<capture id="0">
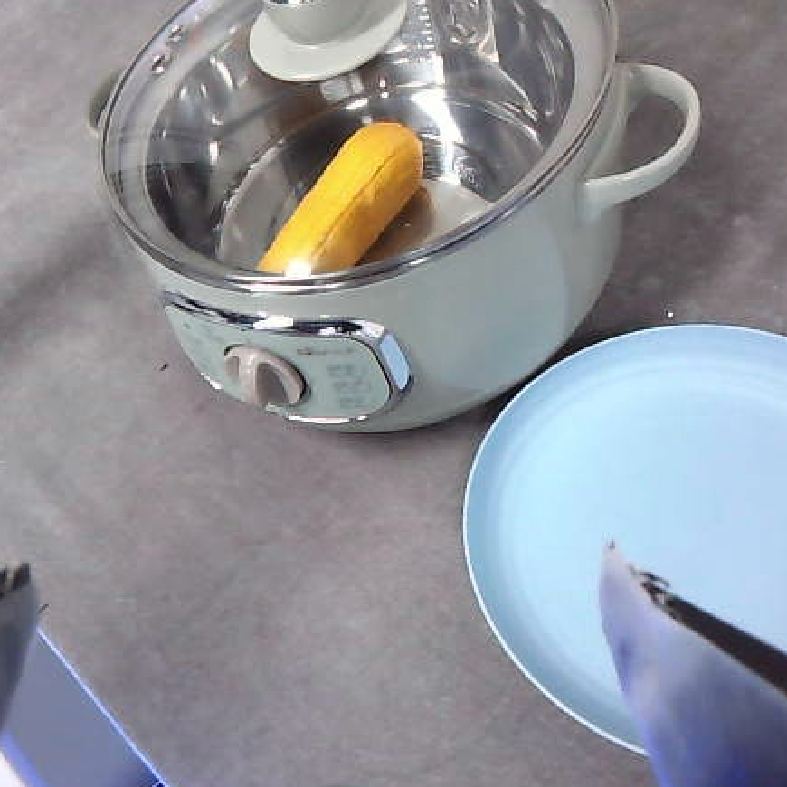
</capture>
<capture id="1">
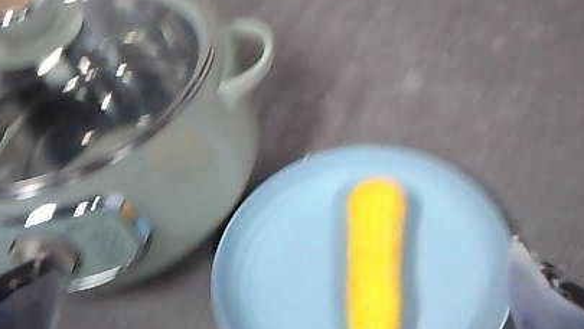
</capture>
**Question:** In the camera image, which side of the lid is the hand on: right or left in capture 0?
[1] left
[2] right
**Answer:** 2

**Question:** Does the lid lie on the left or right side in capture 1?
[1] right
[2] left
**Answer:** 2

